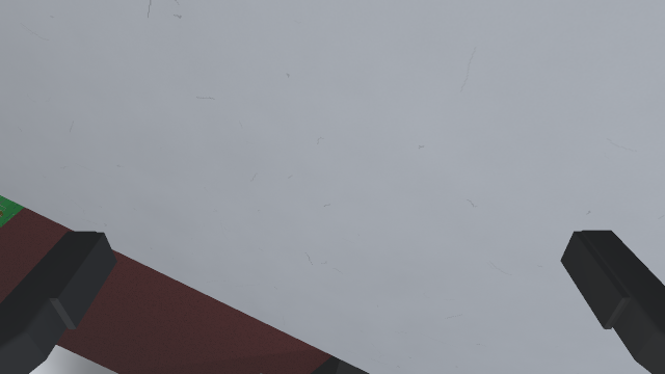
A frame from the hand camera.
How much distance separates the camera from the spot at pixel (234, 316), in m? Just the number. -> 1.977
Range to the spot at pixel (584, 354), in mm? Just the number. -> 233
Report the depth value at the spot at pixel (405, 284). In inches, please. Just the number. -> 9.4
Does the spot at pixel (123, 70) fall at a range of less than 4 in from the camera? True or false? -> False
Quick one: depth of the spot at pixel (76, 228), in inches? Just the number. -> 12.9
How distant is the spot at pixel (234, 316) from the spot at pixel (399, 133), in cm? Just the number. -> 199.8
